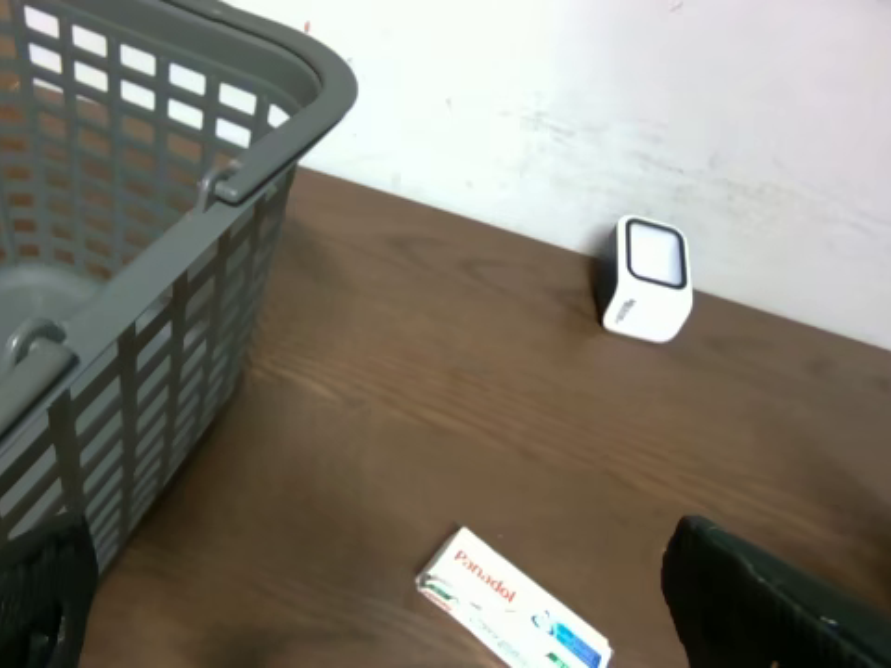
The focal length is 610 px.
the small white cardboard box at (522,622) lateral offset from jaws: 0.097 m to the right.
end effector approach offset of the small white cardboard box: 0.200 m.
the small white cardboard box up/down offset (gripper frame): 0.272 m down.
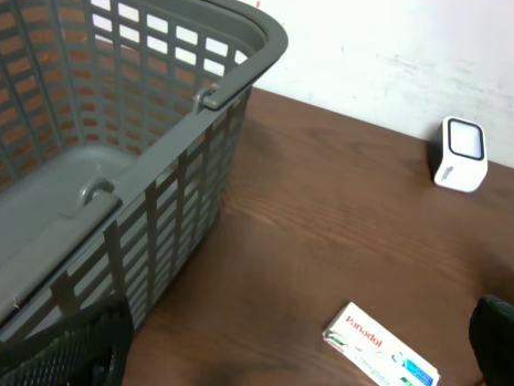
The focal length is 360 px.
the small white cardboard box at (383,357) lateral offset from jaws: 0.093 m to the right.
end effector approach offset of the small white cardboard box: 0.201 m.
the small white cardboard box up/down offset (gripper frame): 0.271 m down.
